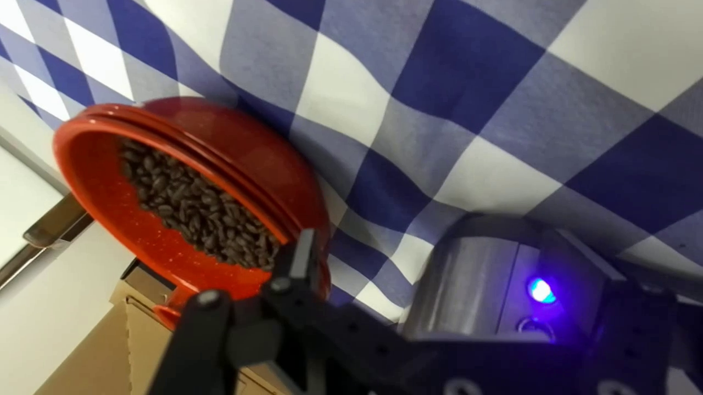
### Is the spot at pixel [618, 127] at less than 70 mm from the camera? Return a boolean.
False

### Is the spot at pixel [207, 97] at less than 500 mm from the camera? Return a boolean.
True

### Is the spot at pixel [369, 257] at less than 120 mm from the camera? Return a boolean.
False

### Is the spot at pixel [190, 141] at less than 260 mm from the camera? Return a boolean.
True

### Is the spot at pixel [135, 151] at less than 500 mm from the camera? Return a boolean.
True

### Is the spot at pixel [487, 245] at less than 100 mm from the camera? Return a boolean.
False

